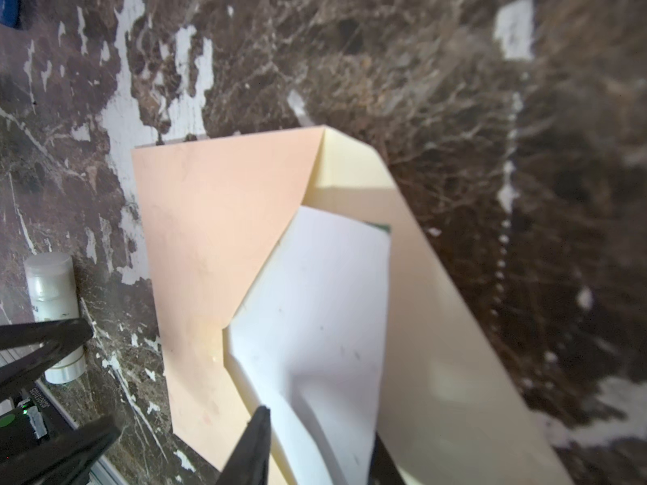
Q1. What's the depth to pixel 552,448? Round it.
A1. Pixel 552,448 has a depth from the camera of 0.07 m.

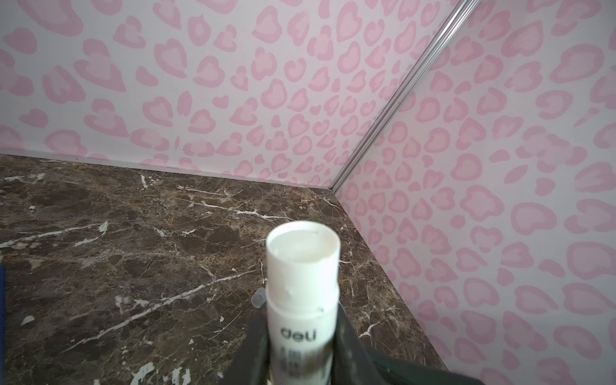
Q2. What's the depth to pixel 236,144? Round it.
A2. Pixel 236,144 has a depth from the camera of 0.60 m.

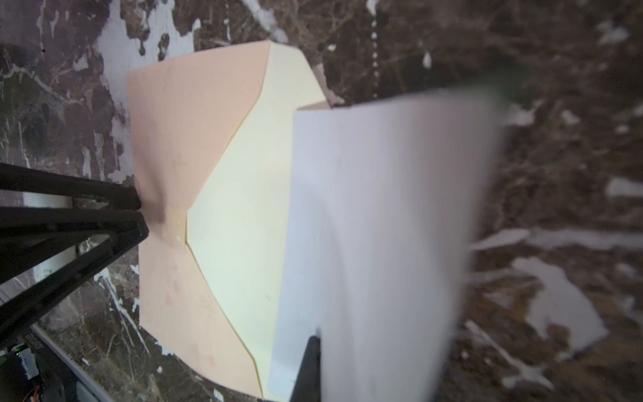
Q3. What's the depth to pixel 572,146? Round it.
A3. Pixel 572,146 has a depth from the camera of 0.06 m.

